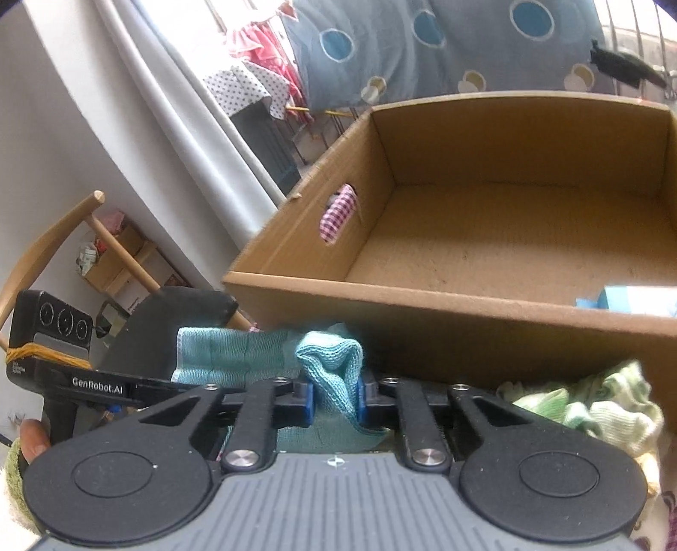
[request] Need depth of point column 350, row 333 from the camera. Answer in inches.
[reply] I'd estimate 6.9 inches.
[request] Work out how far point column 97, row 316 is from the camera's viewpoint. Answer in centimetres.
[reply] Somewhere near 115.9 centimetres.
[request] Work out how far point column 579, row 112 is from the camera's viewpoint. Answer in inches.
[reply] Depth: 8.7 inches.
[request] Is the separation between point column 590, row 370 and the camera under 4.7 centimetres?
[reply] nope
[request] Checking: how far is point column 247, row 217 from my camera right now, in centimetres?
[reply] The depth is 110.2 centimetres.
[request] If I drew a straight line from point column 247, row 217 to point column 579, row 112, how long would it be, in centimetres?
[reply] Roughly 104.7 centimetres in a straight line.
